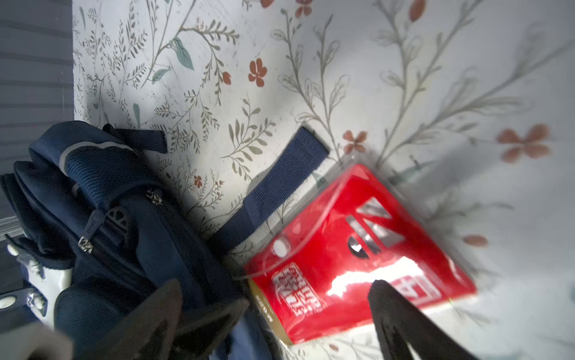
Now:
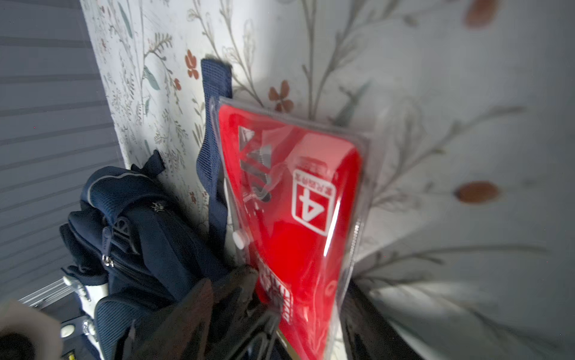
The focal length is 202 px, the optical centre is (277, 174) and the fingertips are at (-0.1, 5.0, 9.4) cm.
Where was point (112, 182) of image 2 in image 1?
[96, 153]
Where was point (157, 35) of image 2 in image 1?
[216, 23]
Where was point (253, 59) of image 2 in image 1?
[338, 103]
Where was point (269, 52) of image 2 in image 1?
[358, 106]
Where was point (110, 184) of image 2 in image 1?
[95, 157]
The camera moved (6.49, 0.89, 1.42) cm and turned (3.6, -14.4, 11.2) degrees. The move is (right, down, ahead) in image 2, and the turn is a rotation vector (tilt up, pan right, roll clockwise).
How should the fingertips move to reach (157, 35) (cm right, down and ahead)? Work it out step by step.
In image 1: (216, 23)
Lens distortion: small
Without the rotation = (216, 23) rotated by (-3.6, 14.4, -11.2) degrees = (246, 58)
Parallax in x = 246 - 157 = 89 px
Pixels from centre = 246 - 277 = -31 px
Depth = (focal length × move right - pixels from centre × move ahead) / parallax = (202 × 6.49 - (-31) × 1.42) / 89 = (1310.98 - (-44.02)) / 89 = 1355 / 89 = 15.2 cm
Right of the camera ≈ -9.0 cm
Down from the camera ≈ -9.8 cm
Offset = (right, down, depth) - fingertips = (-9.0, -9.8, 15.2) - (-0.1, 5.0, 9.4) = (-8.9, -14.8, 5.8) cm
Is that point where the fingertips would close? no
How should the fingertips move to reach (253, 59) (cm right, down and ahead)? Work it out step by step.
In image 1: (338, 103)
Lens distortion: small
Without the rotation = (338, 103) rotated by (-3.6, 14.4, -11.2) degrees = (381, 94)
Parallax in x = 381 - 253 = 128 px
Pixels from centre = 381 - 277 = 104 px
Depth = (focal length × move right - pixels from centre × move ahead) / parallax = (202 × 6.49 - 104 × 1.42) / 128 = (1310.98 - 147.68) / 128 = 1163.3 / 128 = 9.1 cm
Right of the camera ≈ -1.1 cm
Down from the camera ≈ -4.8 cm
Offset = (right, down, depth) - fingertips = (-1.1, -4.8, 9.1) - (-0.1, 5.0, 9.4) = (-1.0, -9.8, -0.3) cm
Is that point where the fingertips would close? no
